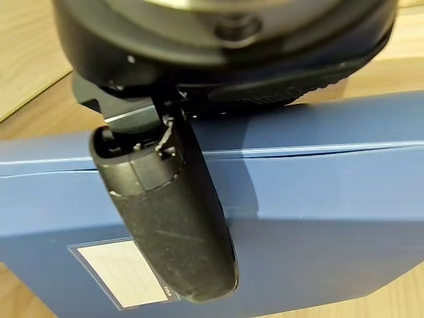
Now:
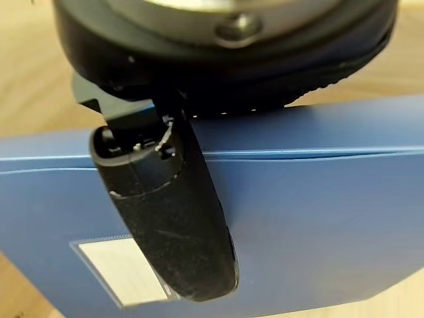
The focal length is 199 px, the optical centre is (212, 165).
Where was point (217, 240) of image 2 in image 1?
on the gripper
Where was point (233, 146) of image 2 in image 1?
moved
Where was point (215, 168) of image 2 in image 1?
moved
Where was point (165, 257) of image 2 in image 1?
on the gripper
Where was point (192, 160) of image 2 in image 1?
on the gripper
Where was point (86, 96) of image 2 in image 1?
on the gripper
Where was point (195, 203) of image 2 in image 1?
on the gripper
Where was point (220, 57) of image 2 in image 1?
on the gripper
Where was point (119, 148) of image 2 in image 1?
on the gripper
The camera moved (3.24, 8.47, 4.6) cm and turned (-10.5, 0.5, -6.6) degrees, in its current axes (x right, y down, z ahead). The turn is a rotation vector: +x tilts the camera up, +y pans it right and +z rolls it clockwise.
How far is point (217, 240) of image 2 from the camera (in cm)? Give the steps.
In image 1: it moves with the camera, so can't triangulate
Depth by eye ≈ 7.7 cm
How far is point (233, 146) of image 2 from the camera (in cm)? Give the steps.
In image 1: it moved, so can't triangulate
Depth by eye ≈ 8.3 cm
